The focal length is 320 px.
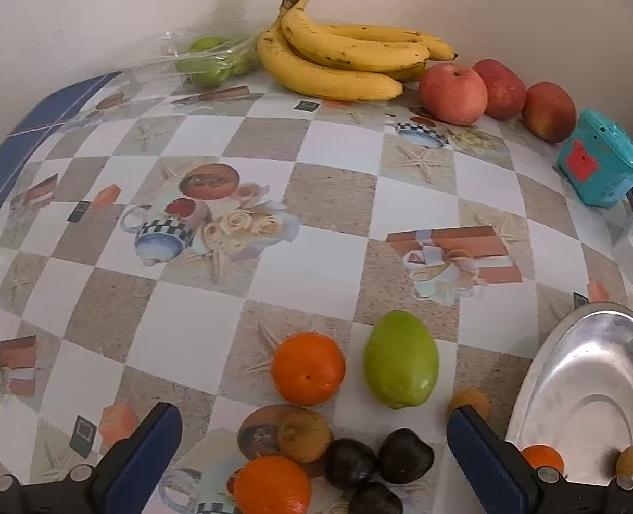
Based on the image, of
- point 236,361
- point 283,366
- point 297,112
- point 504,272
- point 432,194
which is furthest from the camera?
point 297,112

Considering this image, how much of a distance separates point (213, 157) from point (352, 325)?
189mm

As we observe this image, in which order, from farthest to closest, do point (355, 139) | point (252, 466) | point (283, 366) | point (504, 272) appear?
1. point (355, 139)
2. point (504, 272)
3. point (283, 366)
4. point (252, 466)

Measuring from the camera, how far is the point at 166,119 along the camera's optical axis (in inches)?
11.92

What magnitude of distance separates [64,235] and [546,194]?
17.95 inches

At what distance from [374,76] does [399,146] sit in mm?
92

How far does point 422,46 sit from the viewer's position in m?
0.279

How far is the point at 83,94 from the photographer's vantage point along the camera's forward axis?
40.4cm

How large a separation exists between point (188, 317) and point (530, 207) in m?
0.291

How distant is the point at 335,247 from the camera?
8.40 inches

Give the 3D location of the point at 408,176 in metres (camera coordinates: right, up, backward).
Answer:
(0.075, 0.068, -0.250)

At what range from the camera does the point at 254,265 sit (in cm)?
20.7

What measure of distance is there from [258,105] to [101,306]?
0.243m

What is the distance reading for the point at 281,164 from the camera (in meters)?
0.256

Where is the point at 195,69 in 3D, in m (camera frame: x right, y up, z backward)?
(-0.138, 0.228, -0.314)

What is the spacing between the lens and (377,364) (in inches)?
5.68

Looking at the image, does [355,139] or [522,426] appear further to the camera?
[355,139]

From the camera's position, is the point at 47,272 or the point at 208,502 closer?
the point at 208,502

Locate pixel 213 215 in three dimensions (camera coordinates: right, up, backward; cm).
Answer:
(-7.6, 3.3, -23.0)

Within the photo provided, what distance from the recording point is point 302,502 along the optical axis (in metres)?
0.111

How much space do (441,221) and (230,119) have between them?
22.1 centimetres

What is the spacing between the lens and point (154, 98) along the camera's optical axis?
1.124 ft

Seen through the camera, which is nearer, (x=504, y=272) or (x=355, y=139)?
(x=504, y=272)
